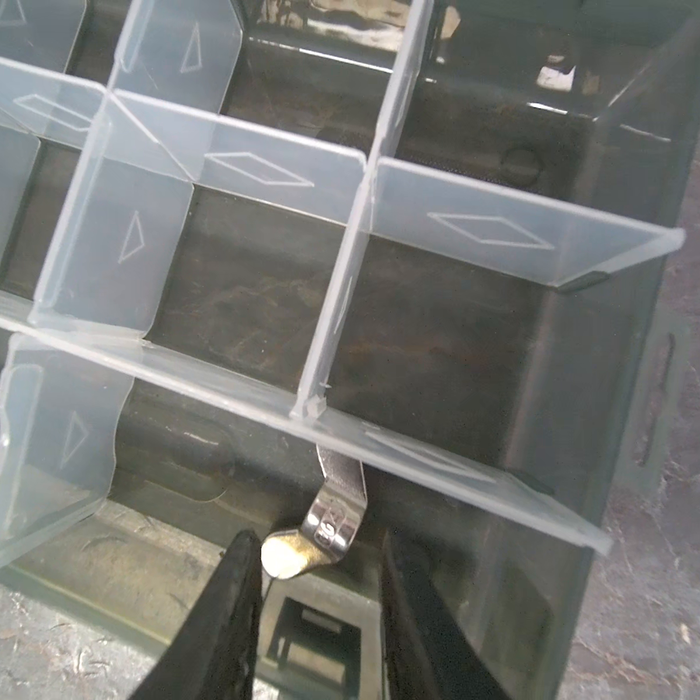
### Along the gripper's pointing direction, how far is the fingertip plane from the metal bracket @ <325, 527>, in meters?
Roughly 0.024 meters.

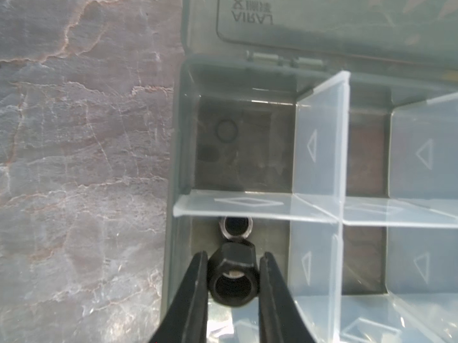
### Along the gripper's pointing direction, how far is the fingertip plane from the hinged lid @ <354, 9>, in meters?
Roughly 0.123 meters.

